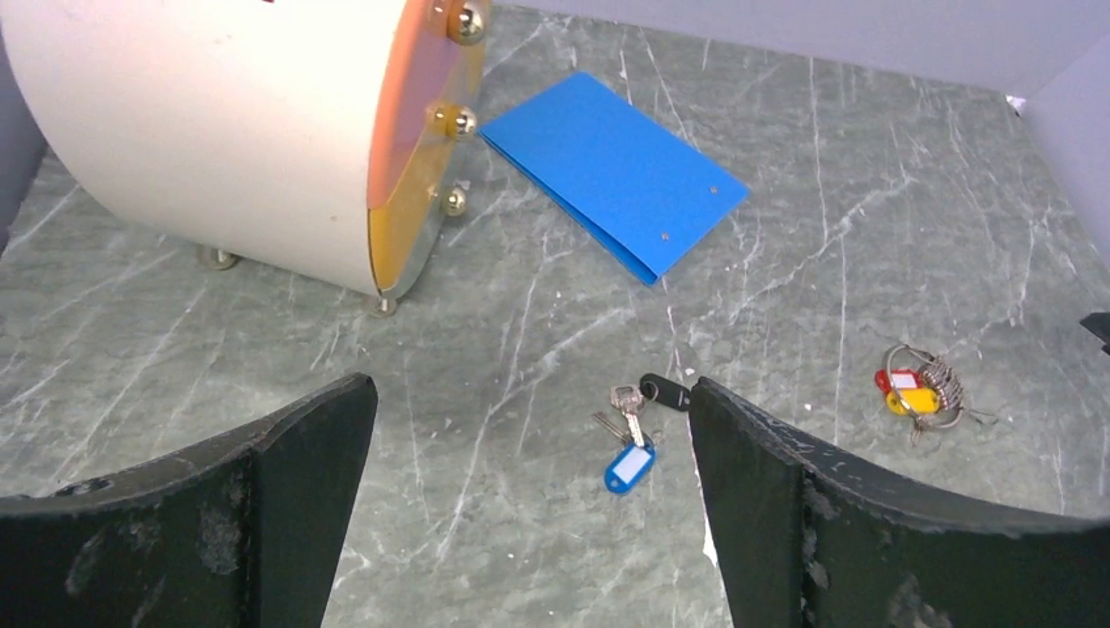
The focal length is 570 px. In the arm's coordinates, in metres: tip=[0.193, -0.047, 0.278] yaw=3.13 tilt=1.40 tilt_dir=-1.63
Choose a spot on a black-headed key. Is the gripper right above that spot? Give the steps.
Black-headed key: at (664, 391)
Where the gripper would land: (444, 530)
Error right in the picture ≈ 0.166 m
Error up in the picture ≈ 0.113 m
Picture right, in the arm's axes = (cos(yaw), sin(yaw)) = (cos(3.13), sin(3.13)) = (-1.000, 0.012)
Picture up, in the arm's axes = (-sin(yaw), cos(yaw)) = (-0.012, -1.000)
Move = error right × picture right + error up × picture up = 0.166 × (-1.000, 0.012) + 0.113 × (-0.012, -1.000) = (-0.167, -0.111) m
Target = tip + move = (0.193, -0.047) + (-0.167, -0.111) = (0.026, -0.158) m
Distance to move = √((-0.167)² + (-0.111)²) = 0.201 m
Lined up (within 0.02 m)? 0.201 ≥ 0.02, so no
